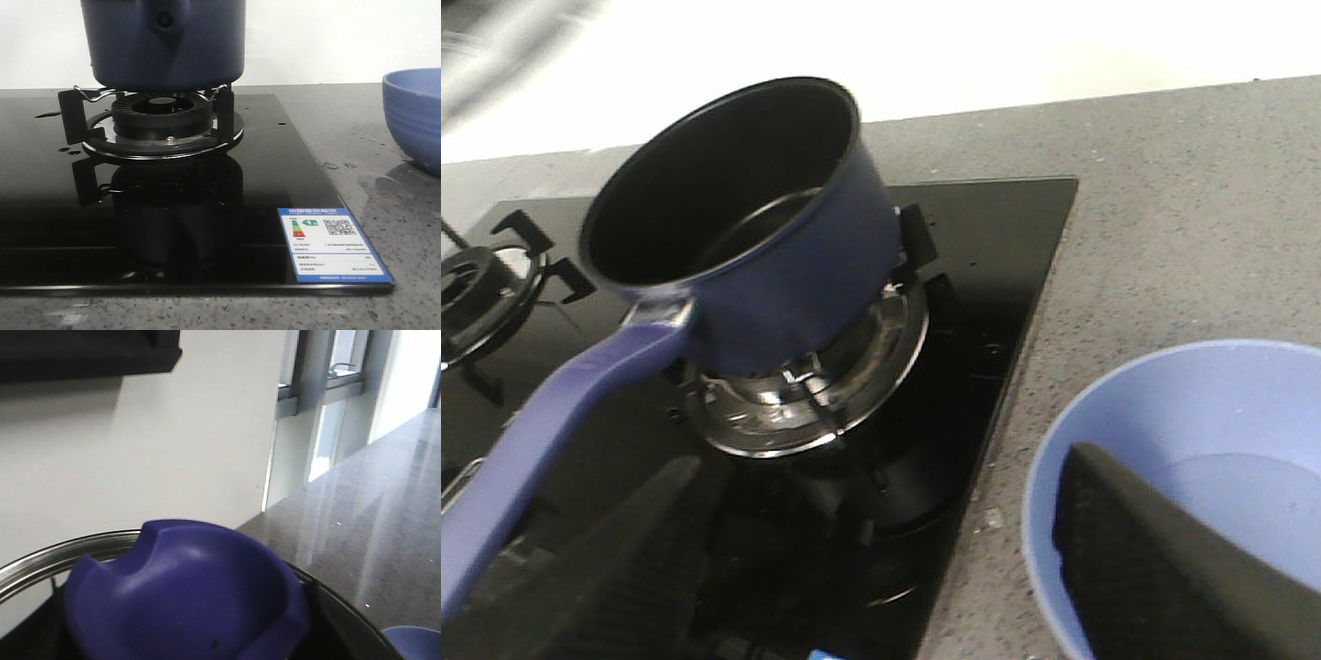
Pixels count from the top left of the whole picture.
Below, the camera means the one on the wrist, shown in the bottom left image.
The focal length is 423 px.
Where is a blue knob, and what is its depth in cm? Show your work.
Location: (184, 626)
Opposite edges: (81, 558), (283, 659)
Apparent size = sqrt((283 - 81)**2 + (659 - 558)**2) = 226 px
True size ~ 6.0 cm
Distance from the camera = focal length * true size / apparent size = 423 * 6.0 / 226 = 11.2 cm
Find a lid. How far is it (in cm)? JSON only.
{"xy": [2, 576], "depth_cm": 18.3}
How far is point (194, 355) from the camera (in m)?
0.541
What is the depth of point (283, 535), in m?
0.759
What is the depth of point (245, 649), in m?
0.106
